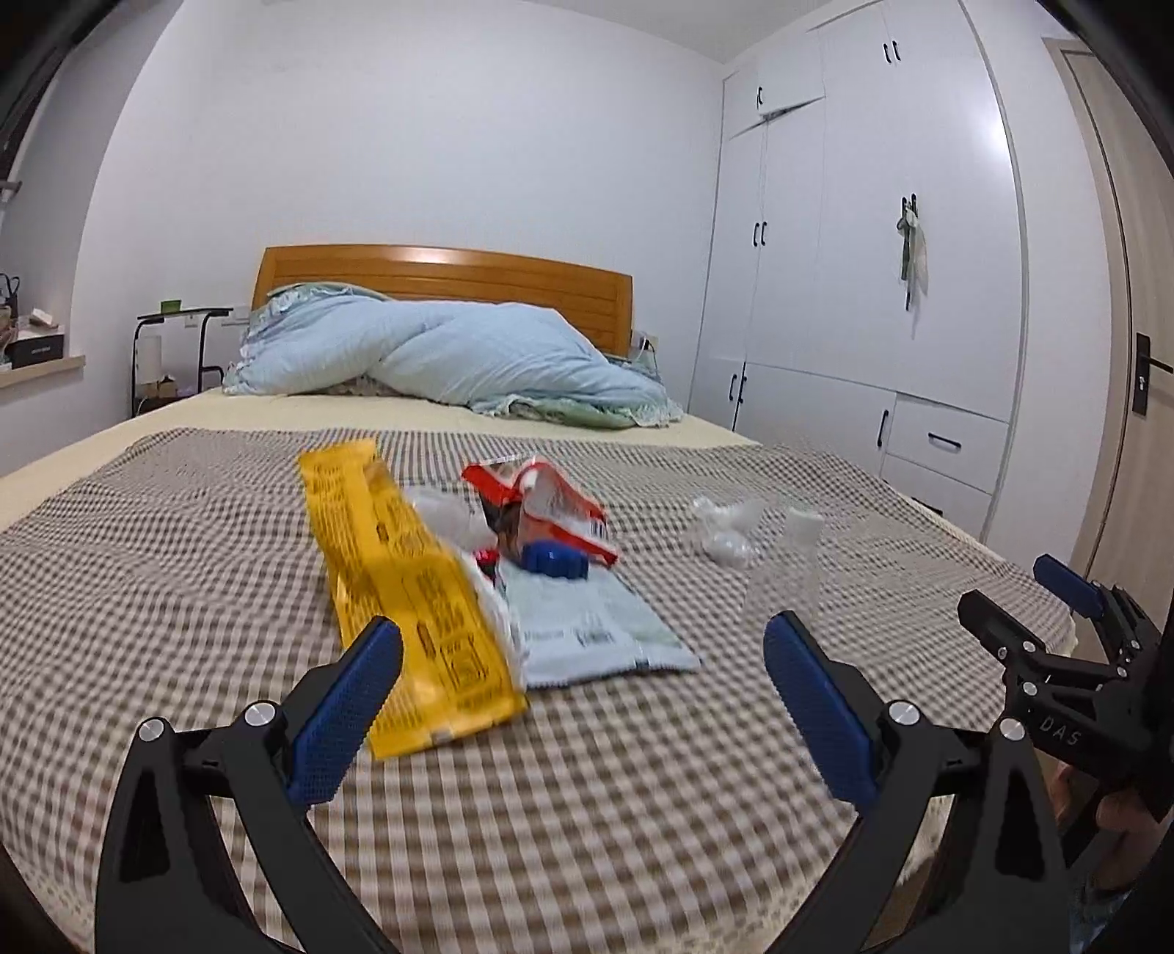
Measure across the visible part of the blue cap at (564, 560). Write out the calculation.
Physical span ≈ 5.2 cm
Endpoints: (521, 553), (588, 564)
Span in pixels = √((588 − 521)² + (564 − 553)²) = 68 px
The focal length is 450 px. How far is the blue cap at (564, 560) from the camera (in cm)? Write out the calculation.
Distance = focal length × physical span / span in pixels = 450 × 5.2 / 68 = 34.4 cm
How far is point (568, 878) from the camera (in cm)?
12.6
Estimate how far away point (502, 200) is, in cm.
177.9
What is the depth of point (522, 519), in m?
0.35
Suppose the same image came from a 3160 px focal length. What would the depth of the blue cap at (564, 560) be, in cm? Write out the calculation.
Distance = focal length × physical span / span in pixels = 3160 × 5.2 / 68 = 241.6 cm
